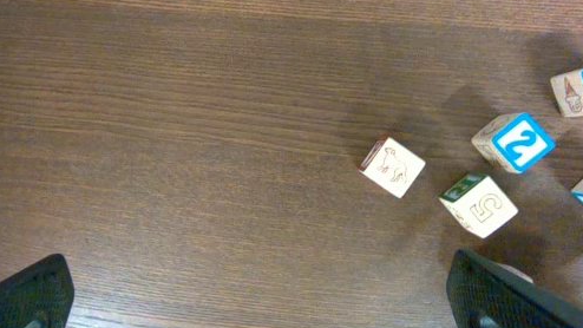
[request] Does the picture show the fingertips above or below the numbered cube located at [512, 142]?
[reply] below
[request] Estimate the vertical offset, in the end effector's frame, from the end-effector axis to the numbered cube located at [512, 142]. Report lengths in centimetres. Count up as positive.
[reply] -4.0
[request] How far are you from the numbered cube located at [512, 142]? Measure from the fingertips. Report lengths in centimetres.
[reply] 22.9
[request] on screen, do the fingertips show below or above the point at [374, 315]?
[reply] above
